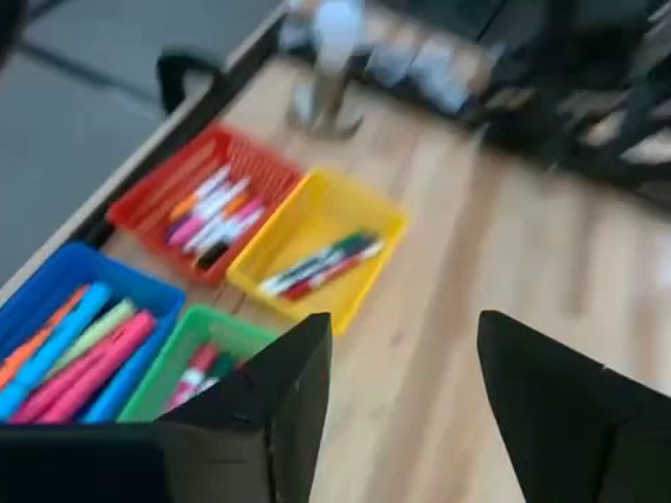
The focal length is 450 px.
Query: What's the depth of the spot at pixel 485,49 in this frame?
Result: 72.1 centimetres.
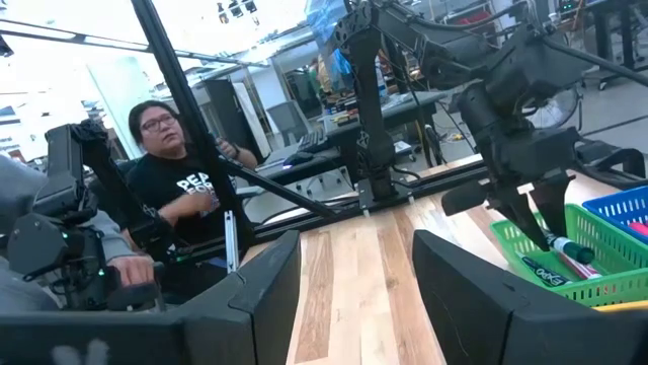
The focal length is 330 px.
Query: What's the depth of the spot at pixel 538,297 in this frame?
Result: 6.2 centimetres.
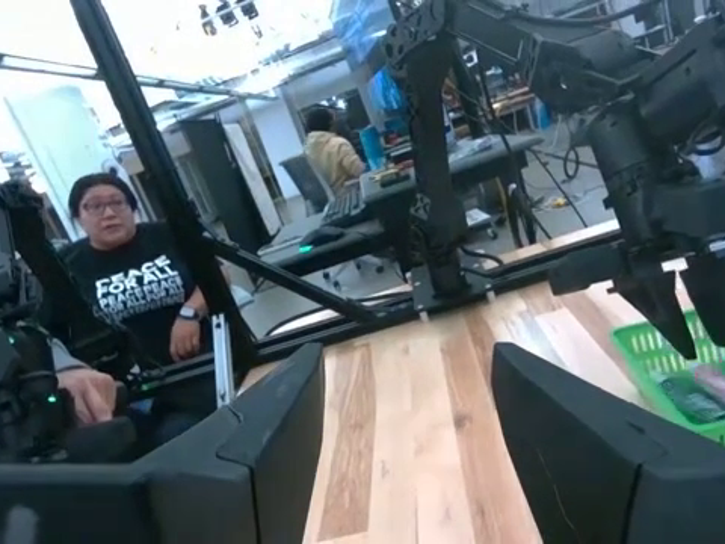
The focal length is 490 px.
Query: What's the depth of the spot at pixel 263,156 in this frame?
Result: 464.4 centimetres.
